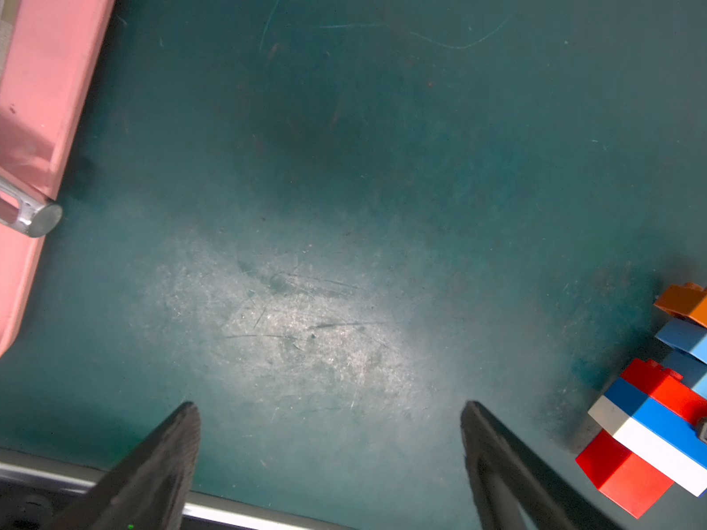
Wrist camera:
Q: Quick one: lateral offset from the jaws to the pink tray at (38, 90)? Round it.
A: Left: 13 cm
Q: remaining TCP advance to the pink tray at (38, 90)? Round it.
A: Approx. 9 cm
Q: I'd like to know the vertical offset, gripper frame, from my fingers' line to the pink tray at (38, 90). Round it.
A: Up: 9 cm
